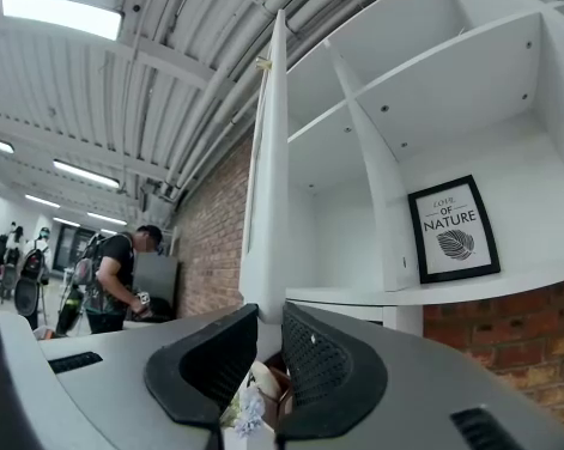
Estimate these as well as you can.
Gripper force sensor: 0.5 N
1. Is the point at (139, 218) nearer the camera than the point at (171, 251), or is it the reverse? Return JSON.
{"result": "point at (171, 251)"}
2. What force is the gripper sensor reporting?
The gripper force sensor reads 0.5 N.
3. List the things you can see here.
Gripper fingers, white shelves, framed print, brick wall, person, backpacks, ceiling lights, pipes, flowers
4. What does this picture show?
A wide-angle view past a gripper's black fingertips shows white shelving with a framed print, brick walls, and a person wearing a cap and backpack in a large room.
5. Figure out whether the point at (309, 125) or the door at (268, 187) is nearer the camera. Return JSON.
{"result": "door at (268, 187)"}
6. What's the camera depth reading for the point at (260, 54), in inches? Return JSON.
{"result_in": 32.9}
